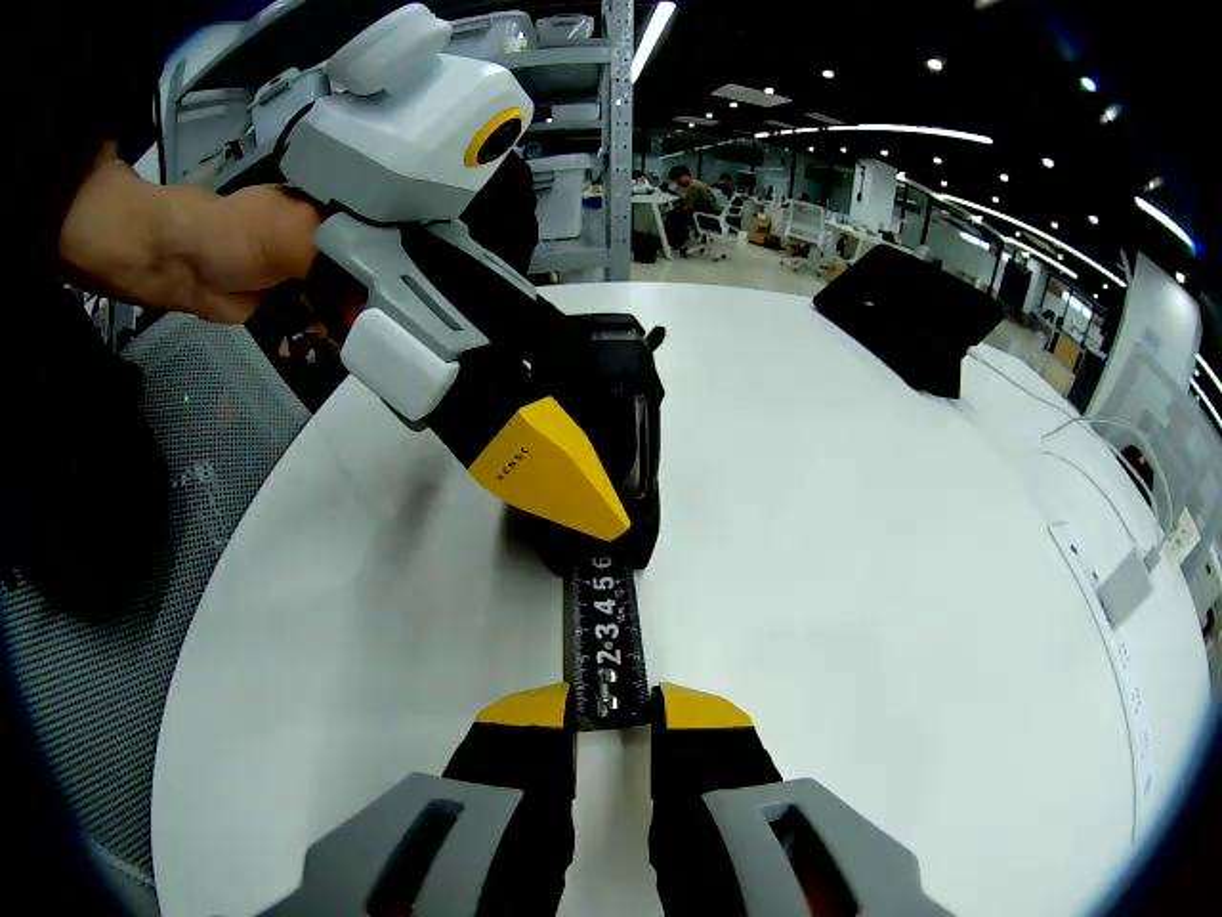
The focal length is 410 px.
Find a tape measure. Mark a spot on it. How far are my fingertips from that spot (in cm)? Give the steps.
Where the fingertips would meet: pixel (627, 670), depth ~ 12.5 cm
Tape measure: pixel (604, 654), depth ~ 11.7 cm
Forward = object depth - fingertip depth = 11.7 - 12.5 = -0.8 cm
Right of the fingertips ~ -0.8 cm
Down from the fingertips ~ -1.0 cm
Straight-line distance = sqrt(forward**2 + right**2 + down**2) = sqrt((-0.8)**2 + (-0.8)**2 + (-1.0)**2) = 1.5 cm
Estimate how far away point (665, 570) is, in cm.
16.9
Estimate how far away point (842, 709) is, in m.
0.12
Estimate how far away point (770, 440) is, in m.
0.24
